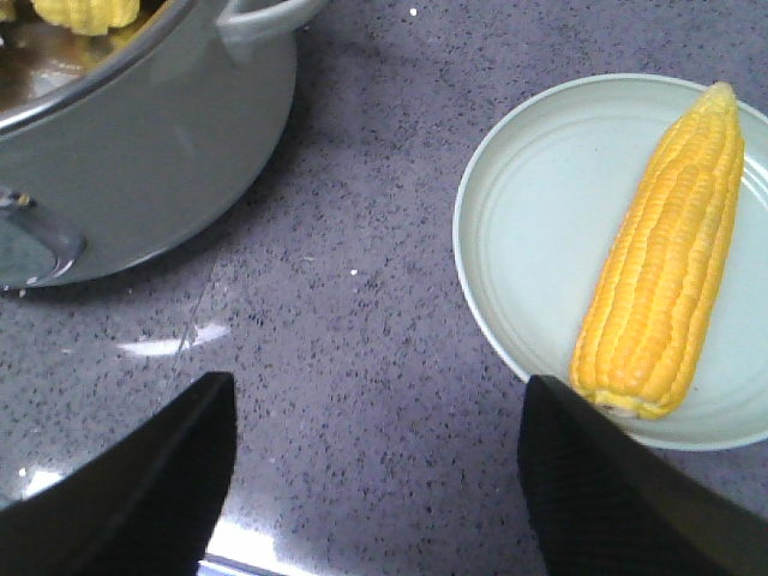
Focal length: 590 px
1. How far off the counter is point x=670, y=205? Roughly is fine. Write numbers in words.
five centimetres
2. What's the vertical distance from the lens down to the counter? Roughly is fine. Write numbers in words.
twenty-nine centimetres
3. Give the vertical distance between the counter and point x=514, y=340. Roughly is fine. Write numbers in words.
two centimetres
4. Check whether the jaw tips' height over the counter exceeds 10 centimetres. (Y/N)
Y
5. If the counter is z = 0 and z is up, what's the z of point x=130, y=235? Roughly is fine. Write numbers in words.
six centimetres
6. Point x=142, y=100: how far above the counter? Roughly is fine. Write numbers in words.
twelve centimetres
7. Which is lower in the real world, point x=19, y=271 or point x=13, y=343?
point x=13, y=343
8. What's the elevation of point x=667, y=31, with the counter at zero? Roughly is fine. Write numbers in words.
zero centimetres
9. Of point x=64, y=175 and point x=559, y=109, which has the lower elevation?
point x=559, y=109
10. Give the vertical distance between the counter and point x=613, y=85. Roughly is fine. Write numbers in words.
three centimetres
